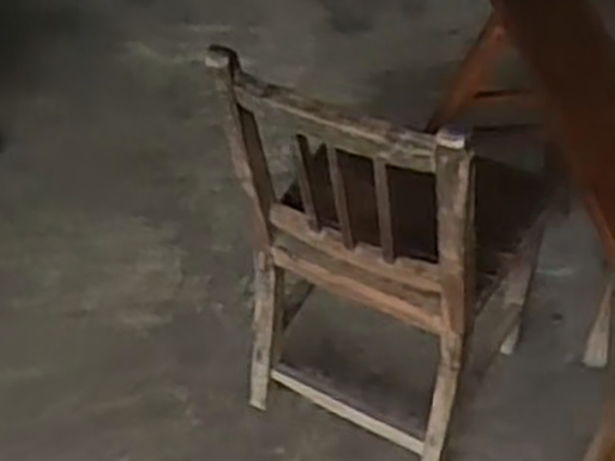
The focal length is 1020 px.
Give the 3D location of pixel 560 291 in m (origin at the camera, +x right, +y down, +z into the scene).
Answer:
(0.462, 0.112, 1.911)

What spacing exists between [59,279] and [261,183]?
2.296ft

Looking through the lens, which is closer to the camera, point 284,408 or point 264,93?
point 264,93

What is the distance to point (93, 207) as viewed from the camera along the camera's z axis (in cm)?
204.4

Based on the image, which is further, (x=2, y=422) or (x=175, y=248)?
(x=175, y=248)

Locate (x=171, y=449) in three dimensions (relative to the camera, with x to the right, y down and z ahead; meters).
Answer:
(-0.213, 0.343, 1.575)

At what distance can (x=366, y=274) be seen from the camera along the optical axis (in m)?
1.35

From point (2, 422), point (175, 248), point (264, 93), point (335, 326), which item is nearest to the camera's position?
point (264, 93)

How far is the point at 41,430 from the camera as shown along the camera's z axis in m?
1.59

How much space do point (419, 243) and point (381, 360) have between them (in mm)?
391

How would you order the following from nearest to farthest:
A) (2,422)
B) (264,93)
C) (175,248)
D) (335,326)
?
1. (264,93)
2. (2,422)
3. (335,326)
4. (175,248)

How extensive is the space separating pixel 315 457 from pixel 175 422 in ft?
0.76

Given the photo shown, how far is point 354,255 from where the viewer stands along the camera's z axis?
1.33 meters

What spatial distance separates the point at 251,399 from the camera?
1649 mm

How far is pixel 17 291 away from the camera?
1.85 meters

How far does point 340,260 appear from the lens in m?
1.36

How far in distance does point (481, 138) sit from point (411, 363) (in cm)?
48.2

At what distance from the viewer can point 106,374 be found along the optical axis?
65.97 inches

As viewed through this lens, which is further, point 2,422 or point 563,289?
point 563,289

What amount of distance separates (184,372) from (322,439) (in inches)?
10.66

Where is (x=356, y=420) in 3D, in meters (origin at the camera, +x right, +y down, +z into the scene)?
(0.074, 0.293, 1.567)

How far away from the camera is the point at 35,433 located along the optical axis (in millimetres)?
1586

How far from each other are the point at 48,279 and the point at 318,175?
2.319 ft
